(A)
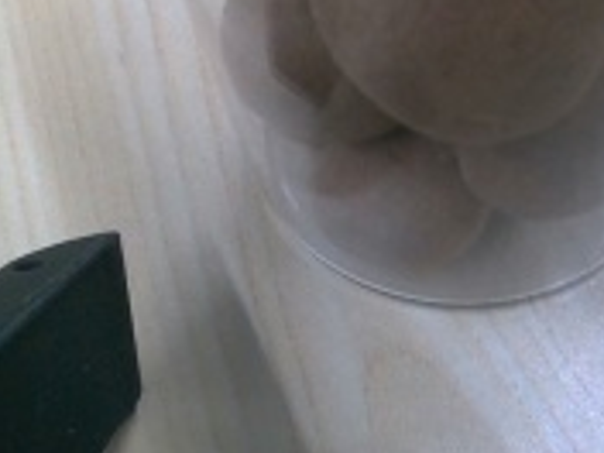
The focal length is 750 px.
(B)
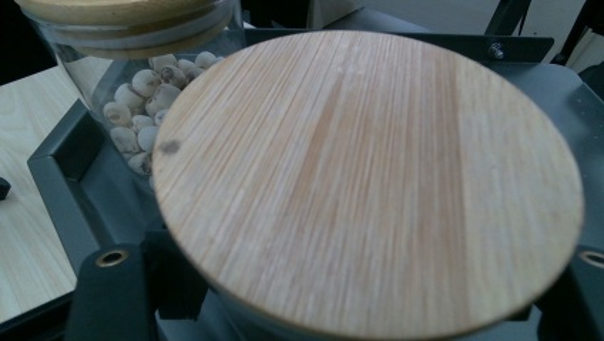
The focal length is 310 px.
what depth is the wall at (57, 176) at I'd say 4.7 inches.
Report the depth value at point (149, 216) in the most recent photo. The depth is 5.1 inches.
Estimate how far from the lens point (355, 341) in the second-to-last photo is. It's about 5.4 inches away.
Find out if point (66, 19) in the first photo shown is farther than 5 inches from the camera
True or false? True
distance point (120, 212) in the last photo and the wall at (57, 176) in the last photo Roughly 1.0 inches.
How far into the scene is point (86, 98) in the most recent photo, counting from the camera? I'd estimate 4.0 inches.
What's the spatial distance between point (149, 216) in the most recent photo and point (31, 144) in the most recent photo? About 11.5 inches apart.
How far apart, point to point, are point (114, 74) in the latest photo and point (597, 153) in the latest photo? They're about 8.7 inches apart.
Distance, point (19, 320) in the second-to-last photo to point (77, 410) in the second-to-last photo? Around 0.6 inches, point to point.
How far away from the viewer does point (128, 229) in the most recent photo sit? The depth is 4.9 inches.
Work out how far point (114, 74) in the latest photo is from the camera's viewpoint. 3.6 inches, roughly.
